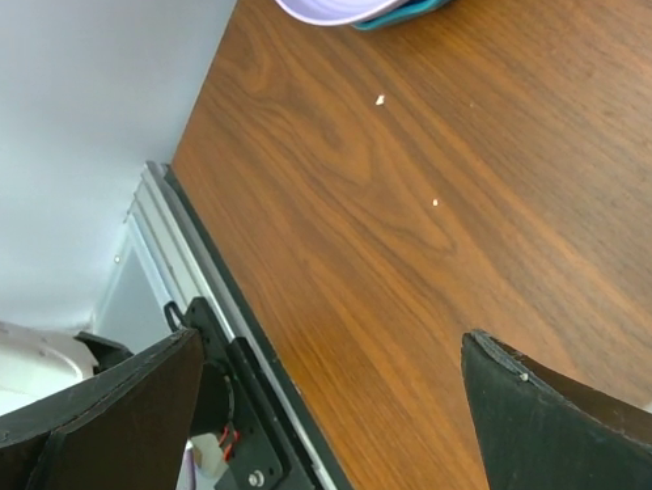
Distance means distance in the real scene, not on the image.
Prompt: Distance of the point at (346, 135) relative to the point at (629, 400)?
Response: 24.9 centimetres

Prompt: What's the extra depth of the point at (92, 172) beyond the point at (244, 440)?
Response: 14.5 centimetres

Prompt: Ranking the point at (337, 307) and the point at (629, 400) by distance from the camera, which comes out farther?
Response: The point at (337, 307)

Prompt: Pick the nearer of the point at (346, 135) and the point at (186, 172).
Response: The point at (346, 135)

